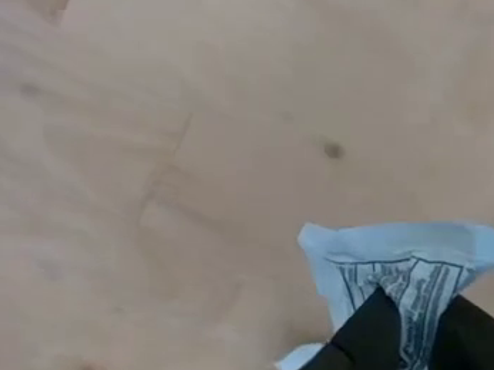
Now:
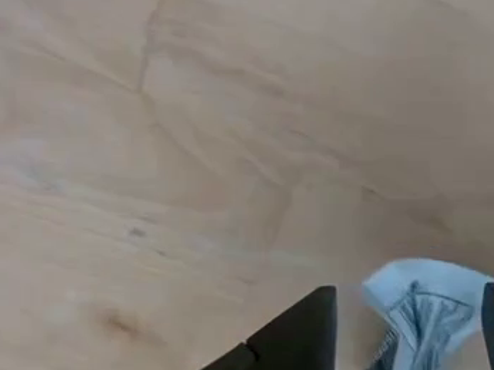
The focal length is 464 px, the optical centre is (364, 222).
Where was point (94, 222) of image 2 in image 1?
[83, 301]
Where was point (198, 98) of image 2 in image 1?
[178, 232]
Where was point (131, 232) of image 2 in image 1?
[112, 310]
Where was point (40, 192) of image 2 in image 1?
[42, 278]
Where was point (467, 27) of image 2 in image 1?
[355, 216]
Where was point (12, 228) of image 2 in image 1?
[11, 300]
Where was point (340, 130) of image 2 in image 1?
[272, 261]
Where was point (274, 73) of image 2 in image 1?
[232, 224]
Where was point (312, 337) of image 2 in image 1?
on the gripper
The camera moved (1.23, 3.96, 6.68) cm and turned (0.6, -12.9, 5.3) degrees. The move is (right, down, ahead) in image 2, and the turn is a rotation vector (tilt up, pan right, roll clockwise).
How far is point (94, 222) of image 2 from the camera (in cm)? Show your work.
In image 1: (83, 301)
Lens distortion: small
Without the rotation = (83, 301) rotated by (-0.6, 12.9, -5.3) degrees = (218, 317)
Disparity in x = 218 - 94 = 124 px
Pixels from centre = 218 - 364 = -146 px
Depth = (focal length × move right - pixels from centre × move ahead) / disparity = (464 × 1.23 - (-146) × 6.68) / 124 = (570.72 - (-975.28)) / 124 = 1546 / 124 = 12.5 cm
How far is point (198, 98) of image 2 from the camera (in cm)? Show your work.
In image 1: (178, 232)
Lens distortion: small
Without the rotation = (178, 232) rotated by (-0.6, 12.9, -5.3) degrees = (293, 248)
Disparity in y = 248 - 98 = 150 px
Pixels from centre = 248 - 222 = 26 px
Depth = (focal length × move down - pixels from centre × move ahead) / disparity = (464 × 3.96 - 26 × 6.68) / 150 = (1837.44 - 173.68) / 150 = 1663.76 / 150 = 11.1 cm
